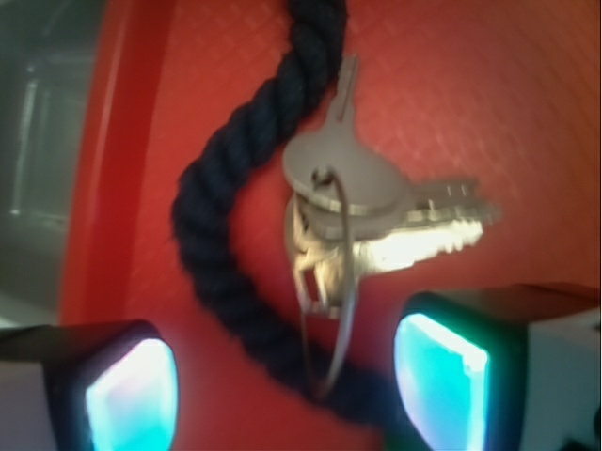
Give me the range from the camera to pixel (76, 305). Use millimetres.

Roughly 99 mm.

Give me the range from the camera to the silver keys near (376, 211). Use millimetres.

Roughly 88 mm.

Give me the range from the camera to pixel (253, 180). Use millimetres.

Roughly 105 mm.

